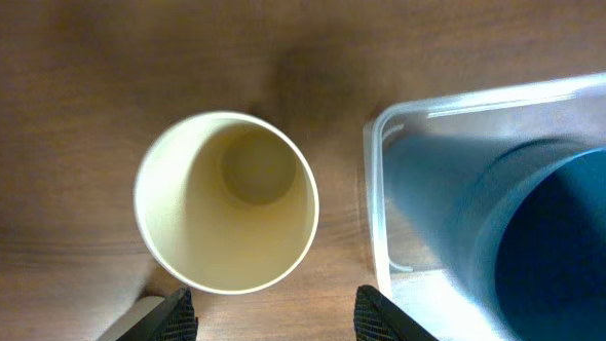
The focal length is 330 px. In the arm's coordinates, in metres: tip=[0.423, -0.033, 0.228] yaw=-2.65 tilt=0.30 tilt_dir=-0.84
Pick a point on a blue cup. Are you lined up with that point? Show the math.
Blue cup: at (499, 199)
Spot straight below the gripper: (294, 183)
Error right in the image ≈ 0.083 m
Error up in the image ≈ 0.025 m, after correcting for the viewing angle (in raw pixels, the point is below the landing spot)
Image right, in the arm's axes = (cos(yaw), sin(yaw)) = (cos(-2.65), sin(-2.65)) = (-0.882, -0.472)
Image up, in the arm's axes = (-sin(yaw), cos(yaw)) = (0.472, -0.882)
Move = error right * image right + error up * image up = 0.083 * (-0.882, -0.472) + 0.025 * (0.472, -0.882) = (-0.061, -0.061) m
Target = tip + move = (0.423, -0.033) + (-0.061, -0.061) = (0.362, -0.094) m
Length of the move = sqrt((-0.061)^2 + (-0.061)^2) = 0.086 m
Lined up (within 0.02 m)? 0.086 >= 0.02, so no
